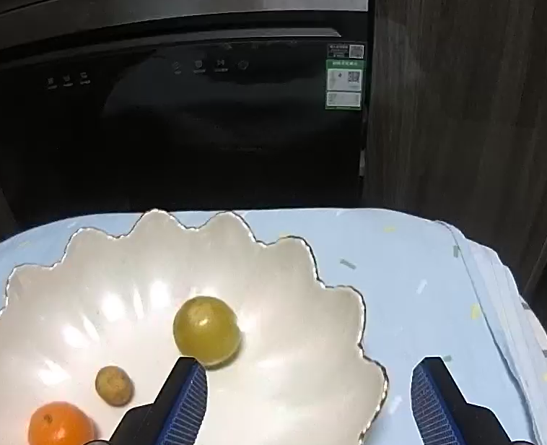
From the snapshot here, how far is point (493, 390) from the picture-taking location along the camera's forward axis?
0.878ft

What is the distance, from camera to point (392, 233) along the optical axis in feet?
1.312

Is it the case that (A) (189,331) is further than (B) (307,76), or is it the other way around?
(B) (307,76)

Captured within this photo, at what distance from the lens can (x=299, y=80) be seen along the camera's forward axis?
50.9cm

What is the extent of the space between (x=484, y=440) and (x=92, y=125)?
23.76 inches

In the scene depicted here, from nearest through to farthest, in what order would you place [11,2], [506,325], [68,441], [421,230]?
[68,441] → [506,325] → [421,230] → [11,2]

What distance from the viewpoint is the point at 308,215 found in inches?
17.03

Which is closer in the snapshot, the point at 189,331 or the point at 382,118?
the point at 189,331

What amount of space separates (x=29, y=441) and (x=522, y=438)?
0.325m

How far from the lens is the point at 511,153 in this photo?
53.3 cm

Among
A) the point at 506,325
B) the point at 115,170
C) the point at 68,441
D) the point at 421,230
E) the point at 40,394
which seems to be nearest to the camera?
the point at 68,441

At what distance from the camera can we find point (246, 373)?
0.297 meters

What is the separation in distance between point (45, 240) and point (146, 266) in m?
0.174

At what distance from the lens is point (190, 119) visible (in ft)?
1.825

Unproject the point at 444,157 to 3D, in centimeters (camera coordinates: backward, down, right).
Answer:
(-55.3, -8.8, 22.5)

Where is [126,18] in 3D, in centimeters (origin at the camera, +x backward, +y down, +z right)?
(-47.2, -24.4, -17.8)

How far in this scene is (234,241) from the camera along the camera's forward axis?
13.14 inches

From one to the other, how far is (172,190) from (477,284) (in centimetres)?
44.0

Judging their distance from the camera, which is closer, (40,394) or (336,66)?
(40,394)

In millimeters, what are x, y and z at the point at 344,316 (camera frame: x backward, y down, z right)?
(-269, 58, 44)

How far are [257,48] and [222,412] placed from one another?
391 mm

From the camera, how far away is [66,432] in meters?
0.231

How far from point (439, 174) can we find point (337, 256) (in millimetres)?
267
